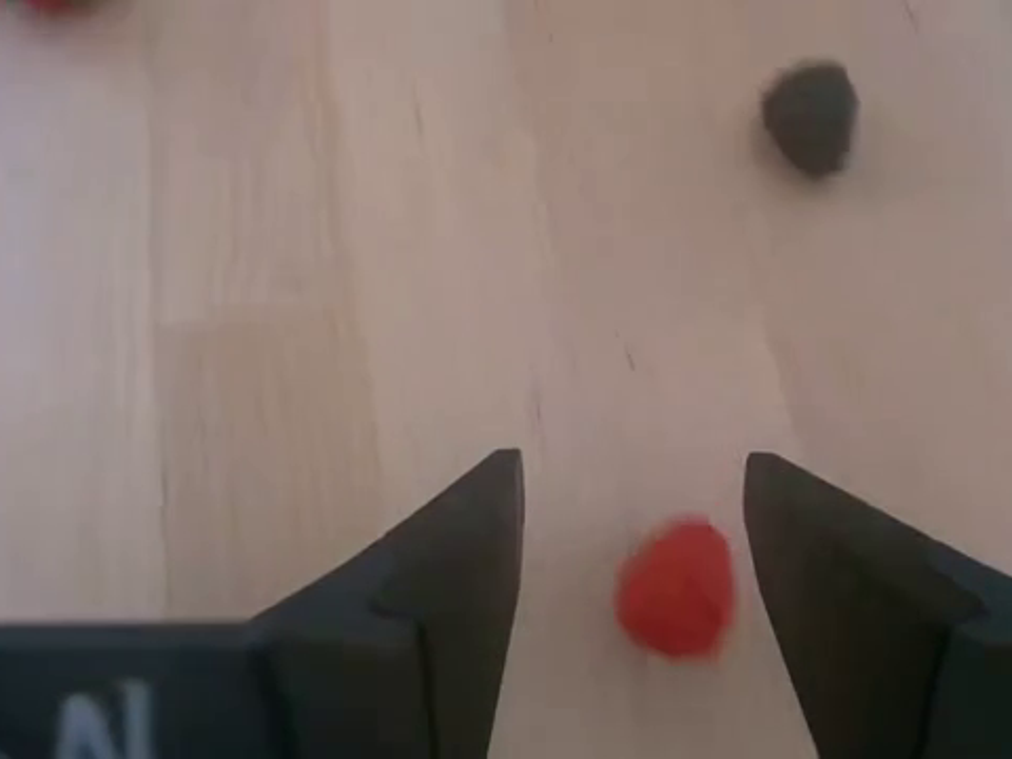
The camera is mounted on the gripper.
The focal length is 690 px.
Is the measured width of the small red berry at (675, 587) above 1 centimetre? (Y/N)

Y

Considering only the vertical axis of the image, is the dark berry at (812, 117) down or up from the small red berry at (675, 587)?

Up

